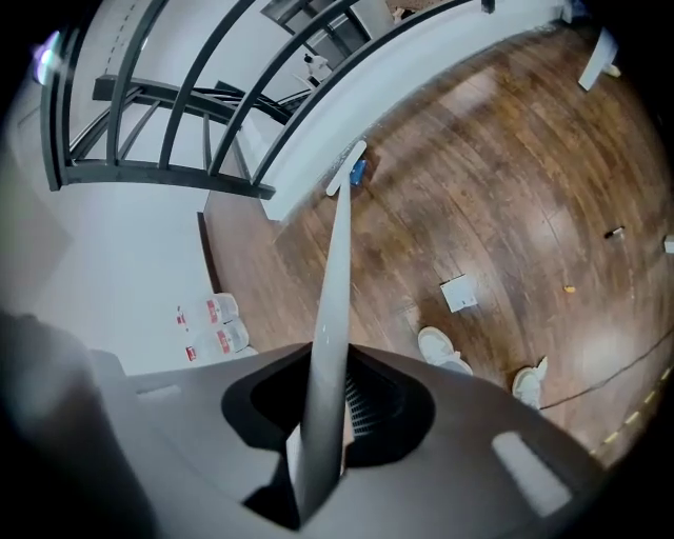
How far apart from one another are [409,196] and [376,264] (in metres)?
0.26

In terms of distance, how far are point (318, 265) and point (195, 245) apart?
1.75 m

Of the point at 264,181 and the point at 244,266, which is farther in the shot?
the point at 244,266

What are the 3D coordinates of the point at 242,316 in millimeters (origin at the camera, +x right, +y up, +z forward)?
(-795, -451, 1251)

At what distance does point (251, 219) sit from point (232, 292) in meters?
0.75

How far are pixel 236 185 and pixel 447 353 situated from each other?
98.8cm

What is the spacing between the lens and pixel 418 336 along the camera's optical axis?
491mm

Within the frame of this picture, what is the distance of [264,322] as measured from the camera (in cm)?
103.7

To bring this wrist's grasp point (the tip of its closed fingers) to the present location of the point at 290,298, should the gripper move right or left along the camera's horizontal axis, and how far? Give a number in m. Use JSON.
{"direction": "left", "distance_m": 0.229}

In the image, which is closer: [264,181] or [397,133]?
[397,133]

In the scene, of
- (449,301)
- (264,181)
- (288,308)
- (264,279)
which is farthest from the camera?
(264,279)

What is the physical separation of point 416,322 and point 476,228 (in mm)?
358

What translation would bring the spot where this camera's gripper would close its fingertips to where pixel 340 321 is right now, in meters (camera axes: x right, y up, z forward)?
(0.012, 0.014, -0.002)

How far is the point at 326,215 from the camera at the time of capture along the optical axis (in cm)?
65.7

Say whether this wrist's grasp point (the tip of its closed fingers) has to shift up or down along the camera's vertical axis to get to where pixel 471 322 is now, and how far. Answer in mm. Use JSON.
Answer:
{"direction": "down", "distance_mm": 129}

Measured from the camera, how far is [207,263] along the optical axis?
4.958ft

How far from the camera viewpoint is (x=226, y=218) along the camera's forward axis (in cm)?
126.8

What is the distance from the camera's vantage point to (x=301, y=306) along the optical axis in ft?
2.62

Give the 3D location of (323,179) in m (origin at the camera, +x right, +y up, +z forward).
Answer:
(-0.041, 0.377, 0.648)

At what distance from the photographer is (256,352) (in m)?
1.18

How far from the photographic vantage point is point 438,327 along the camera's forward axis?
45.3 centimetres

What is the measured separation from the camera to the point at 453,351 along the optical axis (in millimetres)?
419

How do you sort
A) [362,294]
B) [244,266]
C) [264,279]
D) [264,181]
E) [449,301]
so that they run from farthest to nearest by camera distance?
[244,266], [264,279], [264,181], [362,294], [449,301]

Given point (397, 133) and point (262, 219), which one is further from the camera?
point (262, 219)

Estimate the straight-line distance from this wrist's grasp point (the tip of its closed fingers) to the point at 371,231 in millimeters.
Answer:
506

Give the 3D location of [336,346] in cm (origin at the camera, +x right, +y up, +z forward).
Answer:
(0.2, -5.3, 9.5)

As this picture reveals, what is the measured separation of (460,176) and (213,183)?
846 mm
